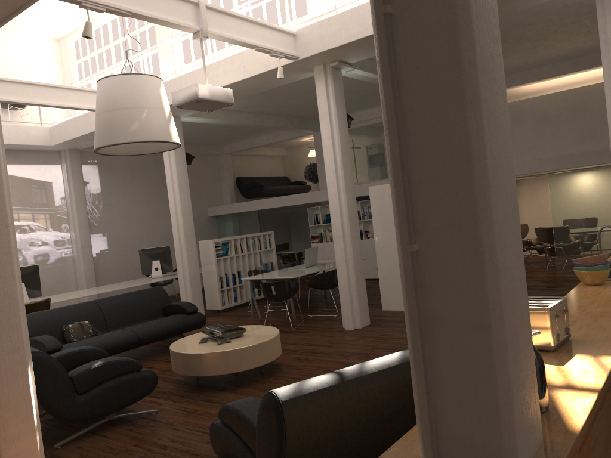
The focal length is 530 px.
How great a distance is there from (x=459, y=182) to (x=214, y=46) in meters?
11.3

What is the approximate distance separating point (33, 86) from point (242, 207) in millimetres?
9434

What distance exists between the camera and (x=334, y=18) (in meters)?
8.80

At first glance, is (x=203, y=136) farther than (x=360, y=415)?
Yes

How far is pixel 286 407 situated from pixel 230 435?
3.46ft

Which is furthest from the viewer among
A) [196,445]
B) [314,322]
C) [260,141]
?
[260,141]

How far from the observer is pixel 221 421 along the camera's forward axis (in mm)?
4465

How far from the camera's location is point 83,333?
30.1 feet

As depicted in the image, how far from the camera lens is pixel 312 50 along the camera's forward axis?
9.13 meters

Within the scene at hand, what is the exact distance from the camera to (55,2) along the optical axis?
13252mm

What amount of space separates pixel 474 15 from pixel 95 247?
16268 millimetres

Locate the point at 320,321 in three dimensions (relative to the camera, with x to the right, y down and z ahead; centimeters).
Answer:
(31, 194, 1113)

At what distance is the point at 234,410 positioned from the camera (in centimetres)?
412

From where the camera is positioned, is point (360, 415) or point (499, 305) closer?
point (499, 305)

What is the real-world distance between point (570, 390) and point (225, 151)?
18.8 m

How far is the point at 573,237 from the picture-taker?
42.4 feet

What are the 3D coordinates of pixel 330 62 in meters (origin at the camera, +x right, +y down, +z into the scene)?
(0.47, -3.08, 9.80)

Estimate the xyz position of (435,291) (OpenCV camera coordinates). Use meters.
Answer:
(0.52, 0.25, 2.10)

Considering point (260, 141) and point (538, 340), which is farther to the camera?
point (260, 141)

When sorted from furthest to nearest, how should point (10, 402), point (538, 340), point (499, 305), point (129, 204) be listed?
point (129, 204), point (10, 402), point (538, 340), point (499, 305)

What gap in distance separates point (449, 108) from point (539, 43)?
432 inches

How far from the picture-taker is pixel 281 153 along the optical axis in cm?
2344

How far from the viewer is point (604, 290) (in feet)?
17.1
